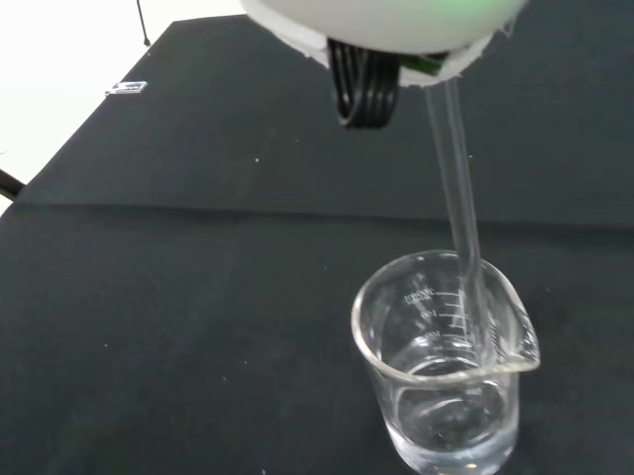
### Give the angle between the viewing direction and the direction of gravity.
Approximately 47 deg.

